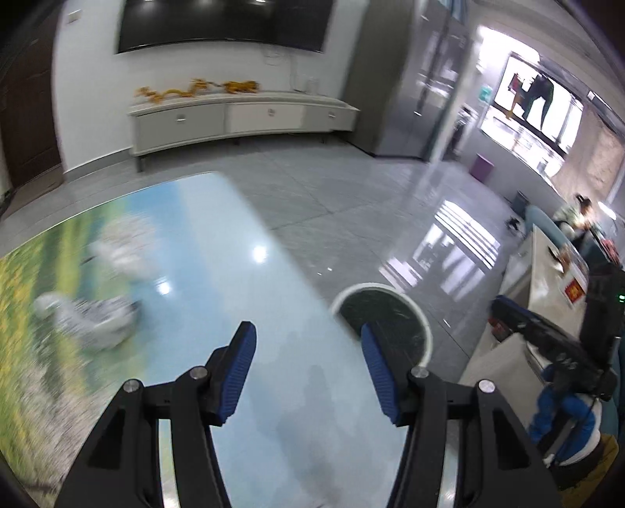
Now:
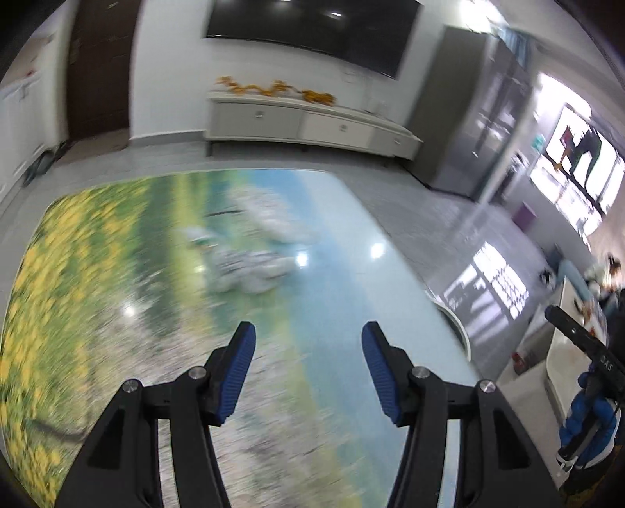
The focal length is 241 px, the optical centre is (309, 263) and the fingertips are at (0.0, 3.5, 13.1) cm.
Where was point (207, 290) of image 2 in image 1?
[77, 349]
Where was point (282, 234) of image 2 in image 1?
[138, 270]
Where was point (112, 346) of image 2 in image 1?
[31, 411]
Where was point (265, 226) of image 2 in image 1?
[118, 268]
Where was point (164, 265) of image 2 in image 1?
[50, 327]
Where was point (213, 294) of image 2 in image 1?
[82, 353]
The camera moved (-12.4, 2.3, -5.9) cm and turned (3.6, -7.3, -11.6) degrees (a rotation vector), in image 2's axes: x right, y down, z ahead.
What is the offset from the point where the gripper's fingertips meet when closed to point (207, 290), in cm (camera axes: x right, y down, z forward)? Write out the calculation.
In image 1: (77, 349)
Lens distortion: too large to triangulate
Depth: about 22.8 cm
Right of the camera: about -10.3 cm
Down from the camera: about 2.8 cm
From the fingertips = (right, down, depth) - fingertips = (-10.3, 2.8, 22.8) - (0.0, 3.5, 13.1) = (-10.3, -0.7, 9.7) cm
Would closing now pinch that exact spot? no
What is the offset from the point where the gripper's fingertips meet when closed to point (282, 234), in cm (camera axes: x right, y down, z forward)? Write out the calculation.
In image 1: (138, 270)
Lens distortion: too large to triangulate
Depth: about 29.2 cm
Right of the camera = (x - centre x) * depth / focal length = (282 - 309) * 29.2 / 241 = -3.3 cm
Down from the camera = (y - centre y) * depth / focal length = (234 - 263) * 29.2 / 241 = -3.5 cm
From the fingertips = (right, down, depth) - fingertips = (-3.3, -3.5, 29.2) - (0.0, 3.5, 13.1) = (-3.3, -7.0, 16.1) cm
Would closing now pinch that exact spot? no
